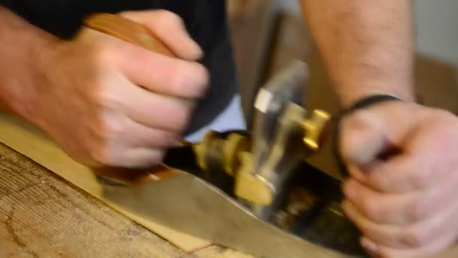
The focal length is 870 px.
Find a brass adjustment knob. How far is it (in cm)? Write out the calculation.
Location: (316, 129)
Edges: (309, 148), (321, 110)
Size in the image = √((321 - 309)² + (148 - 110)²) = 40 px
Physical size ≈ 2.5 cm
Distance from the camera = focal length · physical size / size in the image = 870 · 2.5 / 40 = 54.4 cm
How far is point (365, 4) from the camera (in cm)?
65.7
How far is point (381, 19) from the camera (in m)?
0.652
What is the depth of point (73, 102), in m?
0.582
